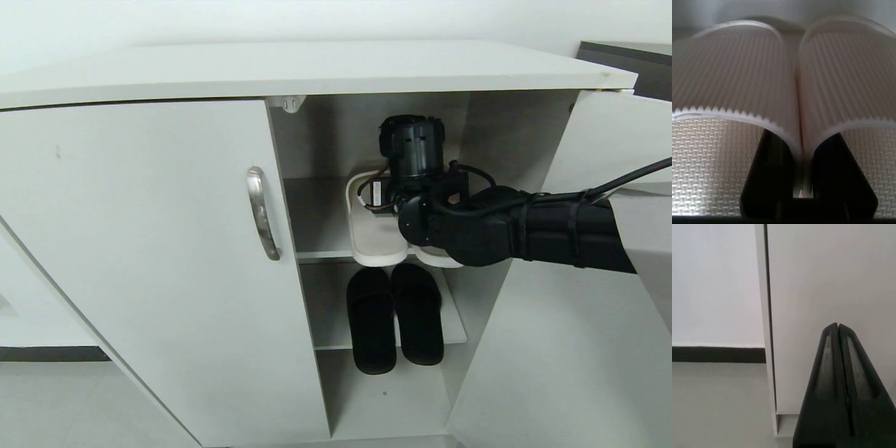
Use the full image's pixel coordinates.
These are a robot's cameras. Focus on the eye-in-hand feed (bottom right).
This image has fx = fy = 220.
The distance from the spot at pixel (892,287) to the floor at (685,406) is 24.4 inches.
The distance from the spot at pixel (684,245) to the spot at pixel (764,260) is 14.6 inches.
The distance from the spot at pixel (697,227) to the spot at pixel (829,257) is 14.7 inches.
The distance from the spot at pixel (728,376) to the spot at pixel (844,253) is 22.8 inches.
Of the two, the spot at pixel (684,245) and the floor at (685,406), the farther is the floor at (685,406).
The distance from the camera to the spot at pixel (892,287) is 10.0 inches.
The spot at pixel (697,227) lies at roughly 19.5 inches from the camera.
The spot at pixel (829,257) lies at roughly 9.1 inches from the camera.
